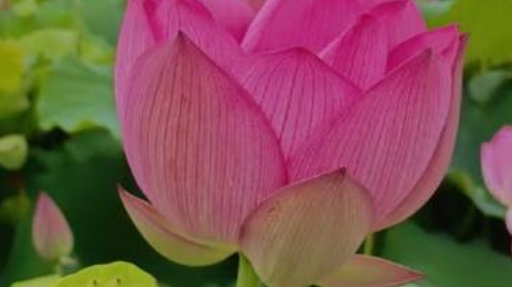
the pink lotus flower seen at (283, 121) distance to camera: 566 millimeters
